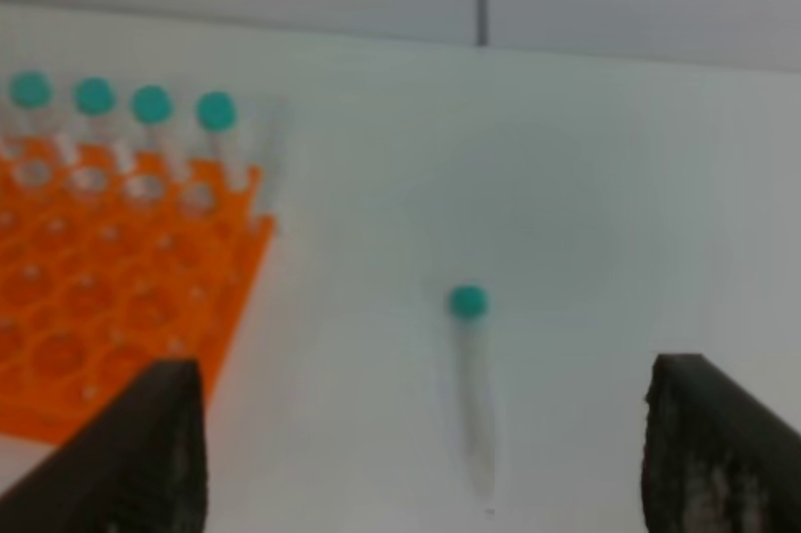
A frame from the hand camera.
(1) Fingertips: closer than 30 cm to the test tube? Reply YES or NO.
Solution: NO
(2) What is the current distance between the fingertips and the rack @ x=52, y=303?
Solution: 43.2 cm
